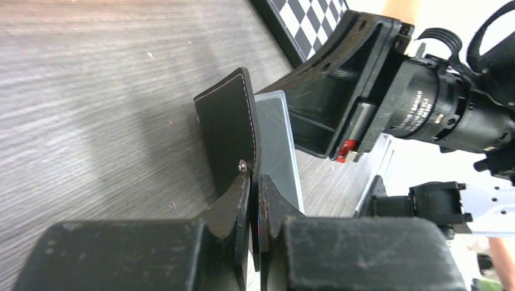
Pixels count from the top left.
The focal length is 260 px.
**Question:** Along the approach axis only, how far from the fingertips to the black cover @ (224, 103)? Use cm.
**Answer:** 3.3cm in the pointing direction.

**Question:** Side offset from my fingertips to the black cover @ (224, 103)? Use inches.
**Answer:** Best guess: 0.6in to the left.

